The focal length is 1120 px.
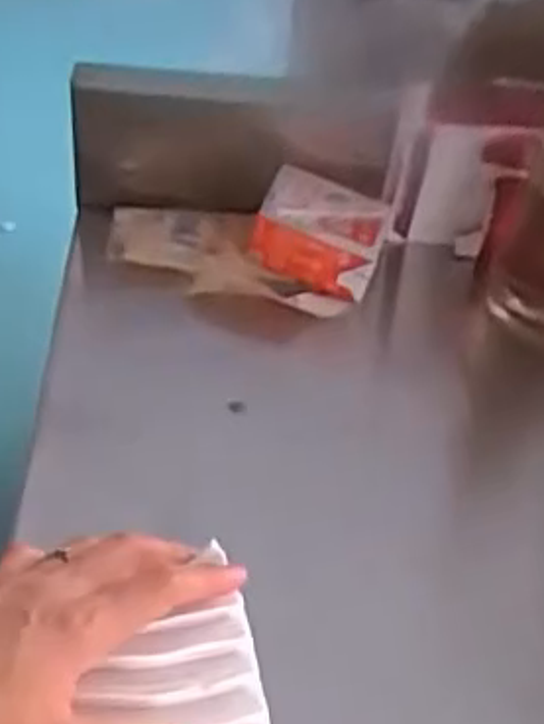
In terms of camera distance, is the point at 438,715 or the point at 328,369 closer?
the point at 438,715

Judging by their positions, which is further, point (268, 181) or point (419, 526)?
point (268, 181)

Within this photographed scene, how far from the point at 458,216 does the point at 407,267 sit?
62mm

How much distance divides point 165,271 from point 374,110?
7.06 inches

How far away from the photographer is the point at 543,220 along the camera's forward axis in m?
0.770

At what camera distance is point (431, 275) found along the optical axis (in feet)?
2.728

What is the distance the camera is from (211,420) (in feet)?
2.354

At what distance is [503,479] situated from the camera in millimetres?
734

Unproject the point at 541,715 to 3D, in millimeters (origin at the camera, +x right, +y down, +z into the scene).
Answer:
(152, 199, 620)

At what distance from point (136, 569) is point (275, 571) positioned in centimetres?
22.6

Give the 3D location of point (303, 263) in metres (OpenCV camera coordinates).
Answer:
(0.021, -0.064, 0.757)

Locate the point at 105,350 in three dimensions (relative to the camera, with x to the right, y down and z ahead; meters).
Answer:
(-0.108, -0.007, 0.726)

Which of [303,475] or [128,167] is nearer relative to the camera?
[303,475]

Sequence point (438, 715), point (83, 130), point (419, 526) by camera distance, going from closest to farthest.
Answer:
point (438, 715)
point (419, 526)
point (83, 130)

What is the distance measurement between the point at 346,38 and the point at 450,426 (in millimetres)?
406

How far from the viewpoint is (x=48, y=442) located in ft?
2.280

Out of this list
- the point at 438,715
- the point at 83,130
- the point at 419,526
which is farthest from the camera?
the point at 83,130

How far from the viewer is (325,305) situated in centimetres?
76.9

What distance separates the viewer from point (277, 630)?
66.6 cm

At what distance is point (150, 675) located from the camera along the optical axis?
1.541 ft

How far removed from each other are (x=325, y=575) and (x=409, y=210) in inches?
10.42

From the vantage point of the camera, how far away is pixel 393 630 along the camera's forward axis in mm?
658

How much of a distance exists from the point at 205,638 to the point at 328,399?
0.284 metres
